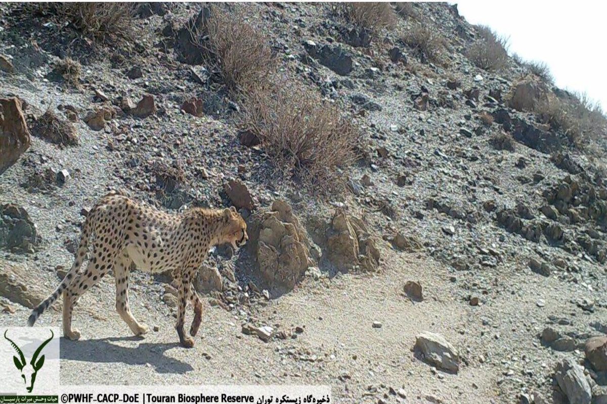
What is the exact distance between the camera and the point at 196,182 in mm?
10414

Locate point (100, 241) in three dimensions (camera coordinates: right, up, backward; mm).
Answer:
(-2035, -398, -6875)

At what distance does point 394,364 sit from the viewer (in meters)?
8.25

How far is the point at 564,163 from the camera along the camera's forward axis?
1586 cm

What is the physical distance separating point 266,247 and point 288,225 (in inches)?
18.5

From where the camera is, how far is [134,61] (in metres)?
12.7

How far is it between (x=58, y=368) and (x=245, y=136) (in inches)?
248

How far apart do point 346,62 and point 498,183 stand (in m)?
4.62

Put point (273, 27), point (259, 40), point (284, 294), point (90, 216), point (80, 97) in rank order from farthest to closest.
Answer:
point (273, 27) > point (259, 40) > point (80, 97) > point (284, 294) > point (90, 216)

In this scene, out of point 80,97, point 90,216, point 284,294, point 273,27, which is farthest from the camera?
point 273,27

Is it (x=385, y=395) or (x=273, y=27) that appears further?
(x=273, y=27)

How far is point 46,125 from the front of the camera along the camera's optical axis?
9852 mm

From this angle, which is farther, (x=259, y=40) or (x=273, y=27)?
(x=273, y=27)

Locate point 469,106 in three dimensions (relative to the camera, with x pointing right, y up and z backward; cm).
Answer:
(416, 240, -1719)

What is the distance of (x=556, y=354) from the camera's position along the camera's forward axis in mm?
9141

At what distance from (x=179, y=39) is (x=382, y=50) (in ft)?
20.8

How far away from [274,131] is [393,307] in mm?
3657

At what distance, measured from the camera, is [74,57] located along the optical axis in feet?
39.4

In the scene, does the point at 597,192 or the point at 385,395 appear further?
the point at 597,192

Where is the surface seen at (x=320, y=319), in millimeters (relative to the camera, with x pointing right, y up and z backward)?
(229, -1540, -8984)

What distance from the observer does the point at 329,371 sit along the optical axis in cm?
772

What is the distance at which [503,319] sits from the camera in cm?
995

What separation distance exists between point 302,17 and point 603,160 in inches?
342
